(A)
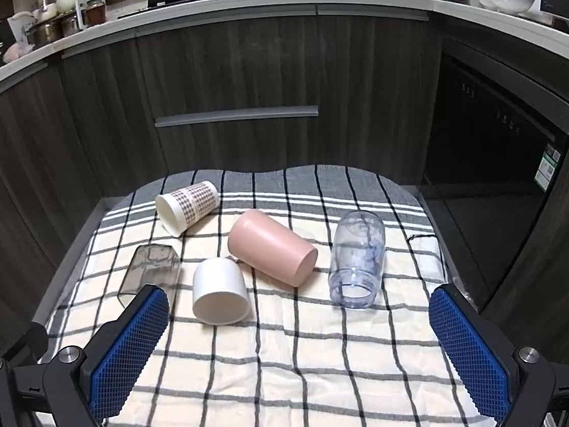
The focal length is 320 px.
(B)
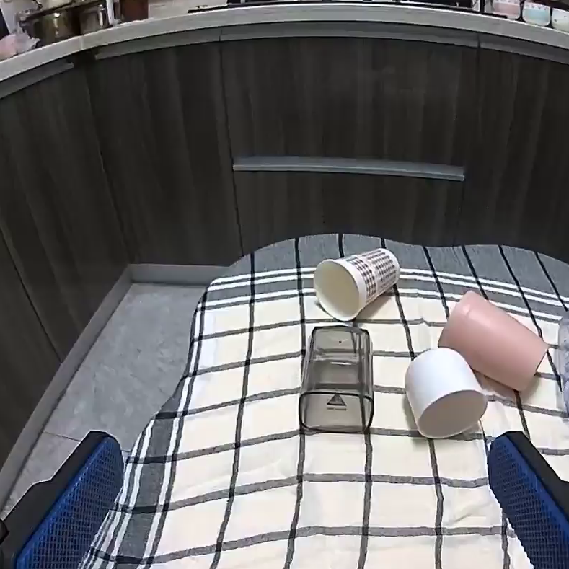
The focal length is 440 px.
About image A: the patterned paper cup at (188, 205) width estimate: 6.1 centimetres
